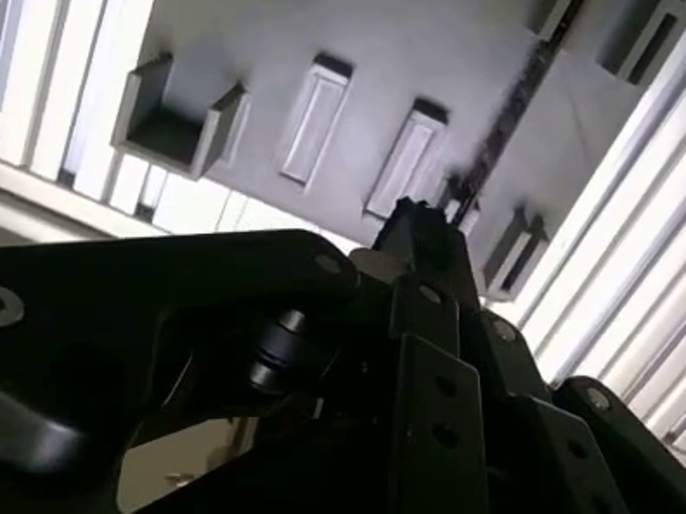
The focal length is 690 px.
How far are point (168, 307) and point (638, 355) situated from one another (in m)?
0.330

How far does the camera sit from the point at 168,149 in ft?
0.967

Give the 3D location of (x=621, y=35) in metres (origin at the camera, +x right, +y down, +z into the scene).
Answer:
(0.117, -0.093, 0.280)

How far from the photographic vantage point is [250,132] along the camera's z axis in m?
0.316

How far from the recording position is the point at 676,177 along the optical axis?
0.311 metres

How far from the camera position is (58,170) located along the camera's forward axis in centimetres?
34.2

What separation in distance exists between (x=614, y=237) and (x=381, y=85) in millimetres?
136

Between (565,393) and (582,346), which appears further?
(582,346)

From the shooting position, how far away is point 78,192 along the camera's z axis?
349 millimetres

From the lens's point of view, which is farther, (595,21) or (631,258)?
(631,258)

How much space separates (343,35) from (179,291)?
22.9cm

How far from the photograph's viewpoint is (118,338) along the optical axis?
0.079 meters

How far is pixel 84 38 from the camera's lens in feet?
1.028

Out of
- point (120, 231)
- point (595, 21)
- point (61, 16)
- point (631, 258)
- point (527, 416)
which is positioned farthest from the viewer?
point (120, 231)

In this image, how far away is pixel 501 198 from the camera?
318 millimetres

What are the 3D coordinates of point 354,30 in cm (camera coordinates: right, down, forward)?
(0.5, -9.6, 29.2)

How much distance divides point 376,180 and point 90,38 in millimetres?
140

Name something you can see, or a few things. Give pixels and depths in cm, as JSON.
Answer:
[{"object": "ram", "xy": [515, 99], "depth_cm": 29.7}]
